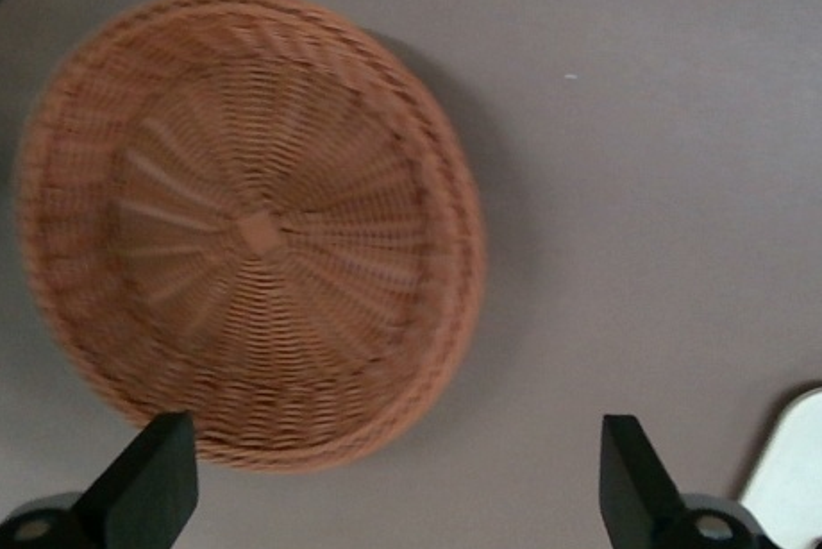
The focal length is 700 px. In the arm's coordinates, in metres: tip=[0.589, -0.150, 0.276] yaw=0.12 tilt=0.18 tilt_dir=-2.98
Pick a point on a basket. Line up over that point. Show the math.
Basket: at (249, 215)
Spot straight below the gripper: (511, 210)
Offset right in the image: about -0.165 m
Offset up in the image: about -0.003 m
Image right, in the arm's axes = (cos(yaw), sin(yaw)) = (cos(0.12), sin(0.12)) = (0.993, 0.120)
Image up, in the arm's axes = (-sin(yaw), cos(yaw)) = (-0.120, 0.993)
Move = offset right * image right + offset up * image up = -0.165 * (0.993, 0.120) + (-0.003) * (-0.120, 0.993) = (-0.163, -0.023) m
Goal = tip + move = (0.589, -0.150) + (-0.163, -0.023) = (0.426, -0.173) m
Length of the move = sqrt((-0.163)^2 + (-0.023)^2) = 0.165 m
Lined up already (within 0.02 m)? 0.165 >= 0.02, so no
